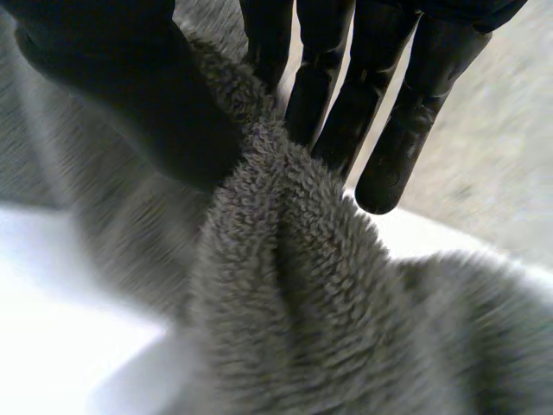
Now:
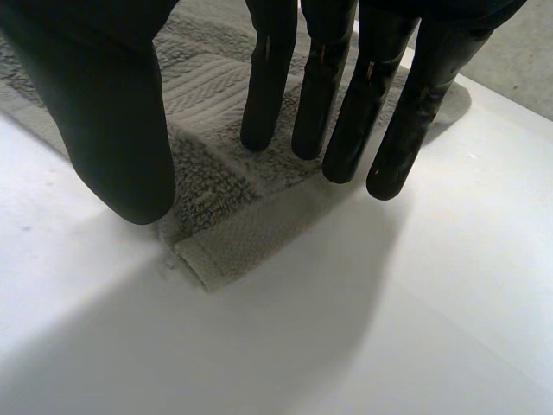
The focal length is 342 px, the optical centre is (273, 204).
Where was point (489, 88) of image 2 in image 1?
[545, 267]
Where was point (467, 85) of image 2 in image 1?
[532, 270]
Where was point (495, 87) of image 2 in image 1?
[551, 266]
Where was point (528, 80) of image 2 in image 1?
out of view
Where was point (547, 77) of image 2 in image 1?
out of view
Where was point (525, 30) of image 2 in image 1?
out of view
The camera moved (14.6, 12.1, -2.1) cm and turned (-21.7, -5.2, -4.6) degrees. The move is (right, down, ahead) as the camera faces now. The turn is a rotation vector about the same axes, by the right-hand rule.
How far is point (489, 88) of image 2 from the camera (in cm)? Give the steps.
Match in image 1: (545, 267)
Lens distortion: small
Corrected for the turn = (545, 267) rotated by (21.7, 5.2, 4.6) degrees = (595, 160)
Parallax in x = 595 − 489 = 106 px
Pixels from centre = 595 − 273 = 322 px
Depth = (focal length × move right − pixels from centre × move ahead) / parallax = (342 × 14.6 − 322 × (-2.1)) / 106 = (4993.2 − (-676.2)) / 106 = 5669.4 / 106 = 53.5 cm
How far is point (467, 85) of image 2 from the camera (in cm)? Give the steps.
Match in image 1: (532, 270)
Lens distortion: small
Corrected for the turn = (532, 270) rotated by (21.7, 5.2, 4.6) degrees = (579, 162)
Parallax in x = 579 − 467 = 112 px
Pixels from centre = 579 − 273 = 306 px
Depth = (focal length × move right − pixels from centre × move ahead) / parallax = (342 × 14.6 − 306 × (-2.1)) / 112 = (4993.2 − (-642.6)) / 112 = 5635.8 / 112 = 50.3 cm
